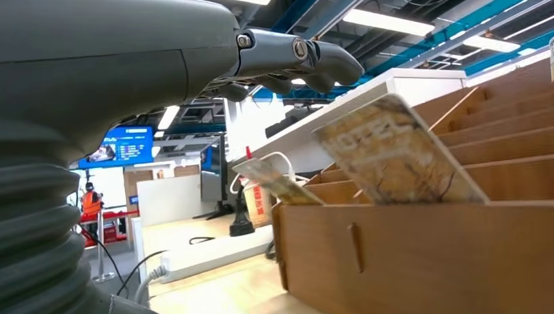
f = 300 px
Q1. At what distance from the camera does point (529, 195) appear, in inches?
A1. 4.4 in or so.

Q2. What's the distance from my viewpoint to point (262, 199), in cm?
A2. 83.1 cm, roughly.

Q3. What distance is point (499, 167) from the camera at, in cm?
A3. I'd estimate 11.8 cm.

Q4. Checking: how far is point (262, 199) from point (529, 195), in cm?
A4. Straight line: 74.0 cm.

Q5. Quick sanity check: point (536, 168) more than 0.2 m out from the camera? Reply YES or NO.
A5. NO.

